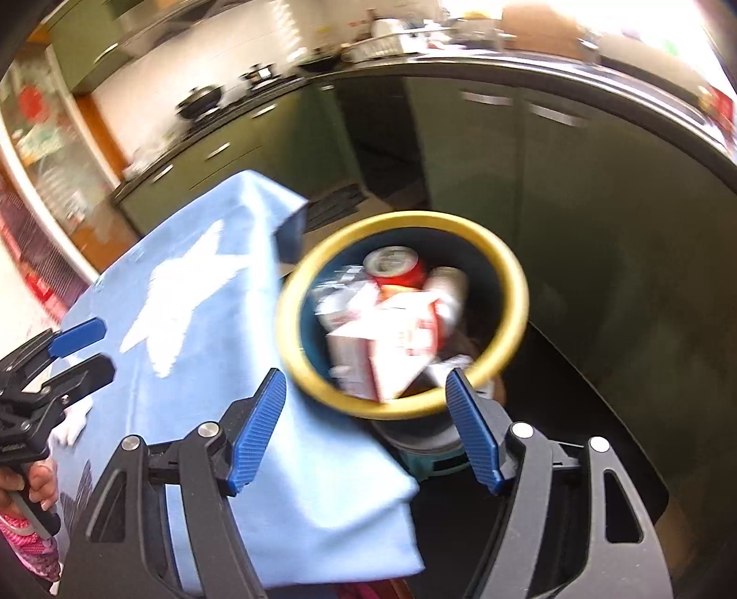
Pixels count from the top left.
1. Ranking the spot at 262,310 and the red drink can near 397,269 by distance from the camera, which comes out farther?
the red drink can near 397,269
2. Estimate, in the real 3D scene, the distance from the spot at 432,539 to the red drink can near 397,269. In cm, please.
71.0 cm
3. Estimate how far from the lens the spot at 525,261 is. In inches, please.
26.7 in
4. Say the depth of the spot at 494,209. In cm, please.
67.7 cm
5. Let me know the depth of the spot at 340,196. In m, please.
1.674 m
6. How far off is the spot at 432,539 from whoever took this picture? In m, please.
0.539 m
